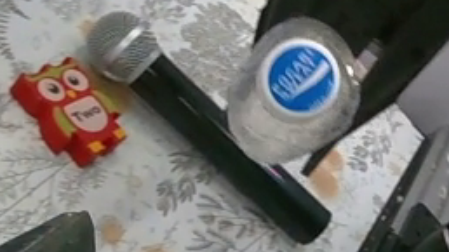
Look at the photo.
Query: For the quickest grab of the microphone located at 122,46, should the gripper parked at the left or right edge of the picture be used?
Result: left
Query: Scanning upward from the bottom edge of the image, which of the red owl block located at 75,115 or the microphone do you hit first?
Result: the red owl block
